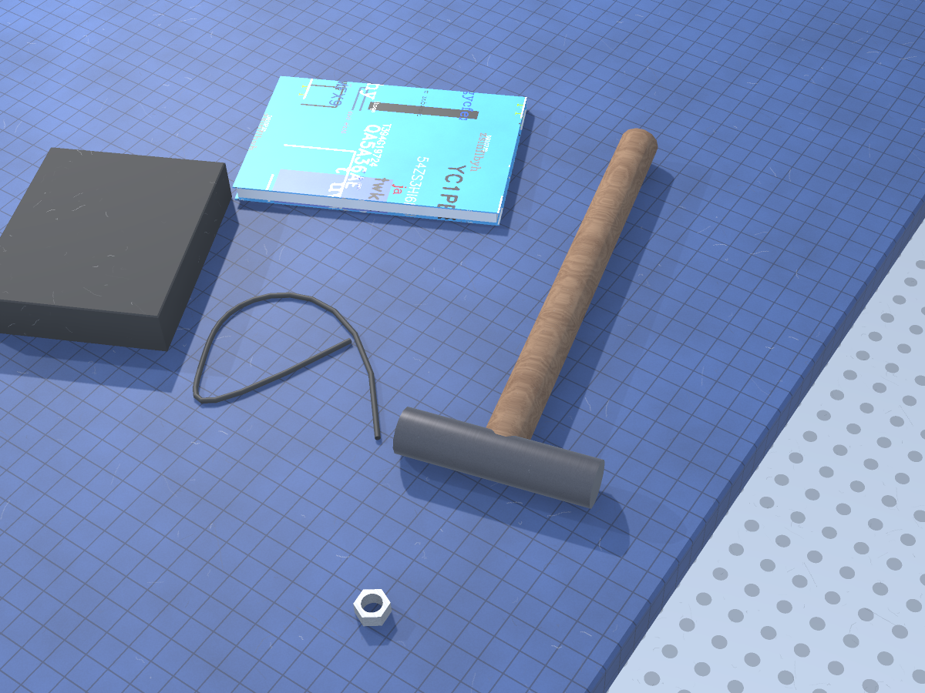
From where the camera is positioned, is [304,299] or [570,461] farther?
[304,299]

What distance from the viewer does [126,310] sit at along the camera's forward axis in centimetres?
81.4

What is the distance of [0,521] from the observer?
29.66 inches

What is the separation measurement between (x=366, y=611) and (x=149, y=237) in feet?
0.944

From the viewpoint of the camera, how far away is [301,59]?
3.353ft

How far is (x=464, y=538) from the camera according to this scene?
73.7 centimetres

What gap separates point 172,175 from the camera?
893 millimetres

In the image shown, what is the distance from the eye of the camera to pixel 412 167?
921mm

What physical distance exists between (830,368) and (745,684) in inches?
18.53

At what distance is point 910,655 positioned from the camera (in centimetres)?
151.1

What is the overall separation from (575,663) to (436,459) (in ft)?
0.441

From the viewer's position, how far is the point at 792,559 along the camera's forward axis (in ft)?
5.241

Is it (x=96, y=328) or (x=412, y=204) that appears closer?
(x=96, y=328)

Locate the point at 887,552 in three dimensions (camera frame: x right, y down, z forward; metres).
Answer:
(0.479, 0.232, 1.600)

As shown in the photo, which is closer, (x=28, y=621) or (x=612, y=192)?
(x=28, y=621)

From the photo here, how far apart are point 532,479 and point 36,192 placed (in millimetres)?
375

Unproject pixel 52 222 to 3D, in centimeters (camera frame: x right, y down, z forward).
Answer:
(-25.0, -7.6, 86.7)

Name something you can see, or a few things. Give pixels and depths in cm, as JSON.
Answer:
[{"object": "book", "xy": [385, 150], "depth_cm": 93.3}, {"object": "nut", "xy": [370, 598], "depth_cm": 70.9}]
